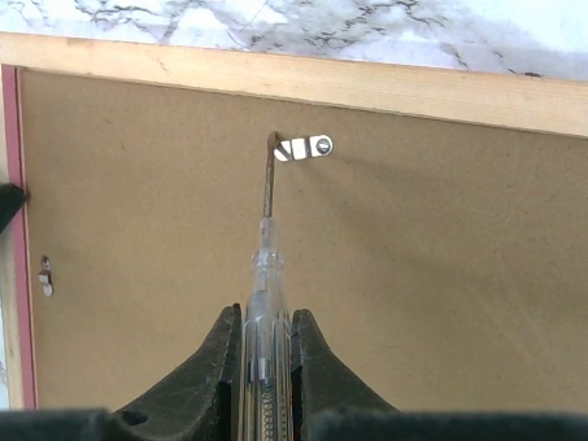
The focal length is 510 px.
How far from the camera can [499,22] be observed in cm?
17.1

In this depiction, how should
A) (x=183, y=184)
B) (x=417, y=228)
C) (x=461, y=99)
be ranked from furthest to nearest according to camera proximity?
1. (x=183, y=184)
2. (x=417, y=228)
3. (x=461, y=99)

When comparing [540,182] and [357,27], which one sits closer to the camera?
[540,182]

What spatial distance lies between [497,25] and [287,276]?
4.76 inches

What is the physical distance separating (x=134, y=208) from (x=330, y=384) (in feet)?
0.603

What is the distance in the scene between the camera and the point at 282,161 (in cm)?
20.6

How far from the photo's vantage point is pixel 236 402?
89mm

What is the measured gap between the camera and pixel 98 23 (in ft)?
0.822

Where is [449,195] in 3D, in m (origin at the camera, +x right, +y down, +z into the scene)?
(0.054, -0.009, 0.178)

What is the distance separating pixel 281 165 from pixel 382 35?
6.1 centimetres

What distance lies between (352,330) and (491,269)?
6.0 cm

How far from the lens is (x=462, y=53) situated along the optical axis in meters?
0.177

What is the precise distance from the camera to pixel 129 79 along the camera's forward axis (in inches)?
8.98

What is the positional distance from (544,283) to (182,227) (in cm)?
15.2

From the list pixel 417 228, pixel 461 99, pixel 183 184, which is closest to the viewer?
pixel 461 99

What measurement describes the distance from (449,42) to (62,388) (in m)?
0.284

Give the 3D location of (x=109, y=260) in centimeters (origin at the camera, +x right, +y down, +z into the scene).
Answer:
(-9.5, 2.1, 26.2)

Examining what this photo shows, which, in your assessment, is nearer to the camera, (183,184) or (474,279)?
(474,279)

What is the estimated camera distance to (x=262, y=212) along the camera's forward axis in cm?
21.2

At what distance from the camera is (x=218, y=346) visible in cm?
10.8

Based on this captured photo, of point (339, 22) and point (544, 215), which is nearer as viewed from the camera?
point (544, 215)

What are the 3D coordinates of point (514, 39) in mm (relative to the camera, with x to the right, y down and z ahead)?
(72, -59, 169)

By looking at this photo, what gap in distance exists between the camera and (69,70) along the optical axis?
238 mm
